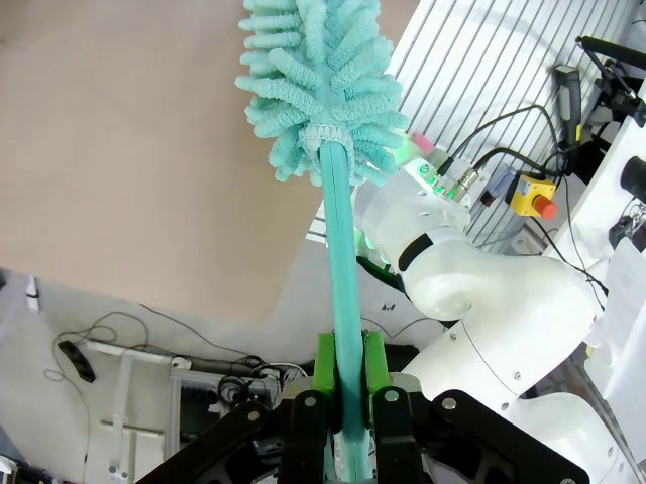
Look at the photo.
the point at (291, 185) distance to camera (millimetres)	422
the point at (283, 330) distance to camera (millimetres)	1811
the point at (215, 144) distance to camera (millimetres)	373
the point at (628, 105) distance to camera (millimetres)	489
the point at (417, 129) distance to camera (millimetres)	548
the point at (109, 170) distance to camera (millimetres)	358
